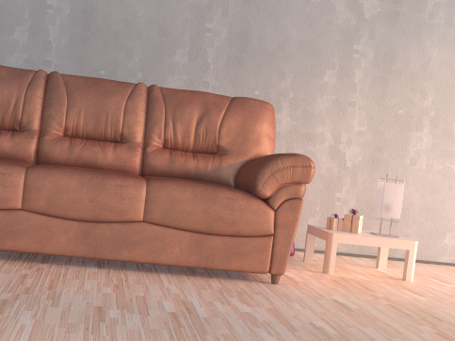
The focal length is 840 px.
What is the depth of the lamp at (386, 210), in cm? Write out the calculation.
Edge pixels: (388, 177), (381, 234)
Real size: about 34.9 cm
Size in the image = sqrt((388 - 381)^2 + (234 - 177)^2) = 57 px
Distance = focal length * real size / size in the image = 840 * 34.9 / 57 = 514.3 cm
